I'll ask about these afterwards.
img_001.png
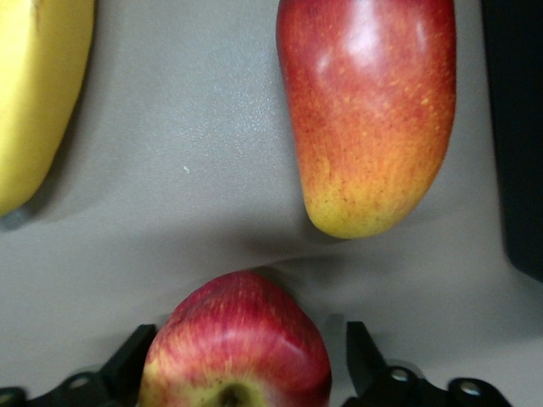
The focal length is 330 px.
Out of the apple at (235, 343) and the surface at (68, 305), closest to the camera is the apple at (235, 343).
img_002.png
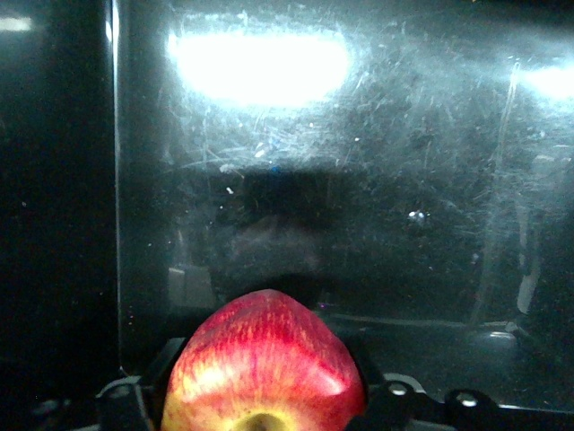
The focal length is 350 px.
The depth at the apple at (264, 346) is 12.0 cm.
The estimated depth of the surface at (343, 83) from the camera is 15.8 cm.
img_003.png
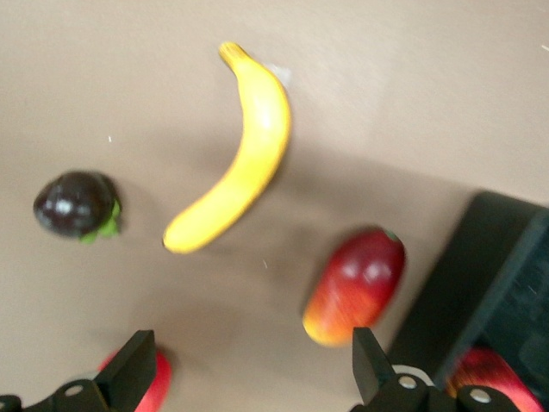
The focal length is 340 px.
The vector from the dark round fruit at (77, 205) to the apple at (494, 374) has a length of 39.3 cm.
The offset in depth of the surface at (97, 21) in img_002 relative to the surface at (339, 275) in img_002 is -3.9 cm.
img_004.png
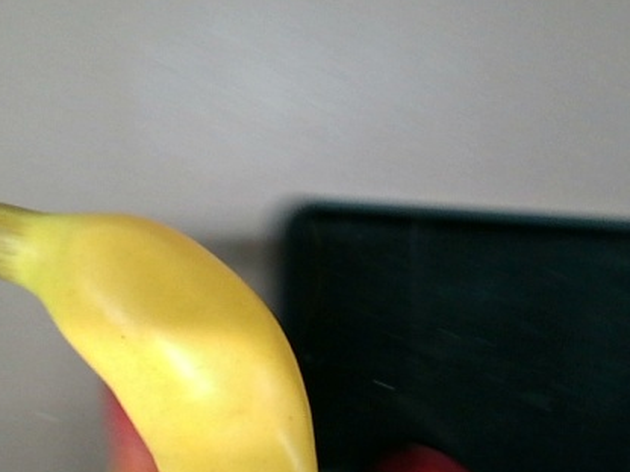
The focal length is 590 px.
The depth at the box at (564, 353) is 35.0 cm.
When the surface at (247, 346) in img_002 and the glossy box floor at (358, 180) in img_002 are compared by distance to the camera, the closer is the surface at (247, 346) in img_002.
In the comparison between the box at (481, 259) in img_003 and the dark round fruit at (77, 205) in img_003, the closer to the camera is the box.
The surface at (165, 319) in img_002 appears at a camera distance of 18.7 cm.
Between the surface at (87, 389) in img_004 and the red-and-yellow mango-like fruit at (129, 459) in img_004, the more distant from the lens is the surface at (87, 389) in img_004.
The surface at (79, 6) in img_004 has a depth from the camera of 32.3 cm.
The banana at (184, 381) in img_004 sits 10.8 cm from the camera.
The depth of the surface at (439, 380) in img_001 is 16.9 cm.
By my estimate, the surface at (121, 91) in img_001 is 15.4 cm from the camera.
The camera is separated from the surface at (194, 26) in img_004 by 32.6 cm.
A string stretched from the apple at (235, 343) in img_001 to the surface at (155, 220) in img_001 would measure 8.0 cm.
